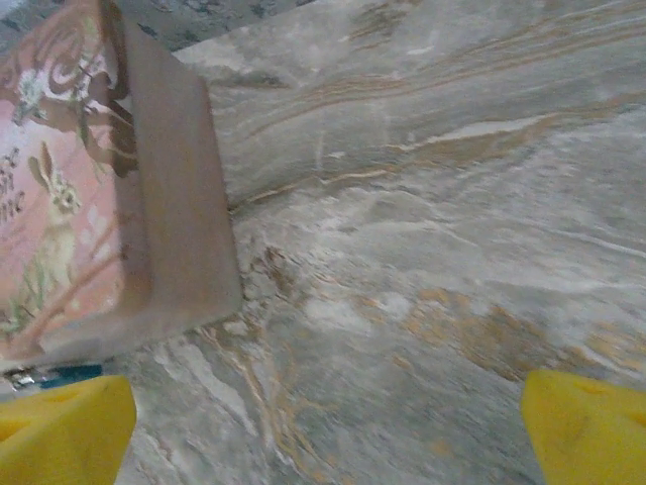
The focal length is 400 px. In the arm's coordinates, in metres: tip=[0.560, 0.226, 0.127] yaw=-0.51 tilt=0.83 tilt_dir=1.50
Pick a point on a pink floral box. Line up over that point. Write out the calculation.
Pink floral box: pixel (117, 252)
Where the gripper would land: (421, 371)
Error right in the image ≈ -0.100 m
Error up in the image ≈ 0.048 m
Image right, in the arm's axes = (cos(yaw), sin(yaw)) = (cos(-0.51), sin(-0.51)) = (0.873, -0.488)
Image up, in the arm's axes = (-sin(yaw), cos(yaw)) = (0.488, 0.873)
Move = error right × image right + error up × image up = -0.100 × (0.873, -0.488) + 0.048 × (0.488, 0.873) = (-0.064, 0.091) m
Target = tip + move = (0.560, 0.226) + (-0.064, 0.091) = (0.496, 0.317) m
Distance to move = √((-0.064)² + 0.091²) = 0.111 m
Lined up before moving (within 0.02 m)? 0.111 ≥ 0.02, so no
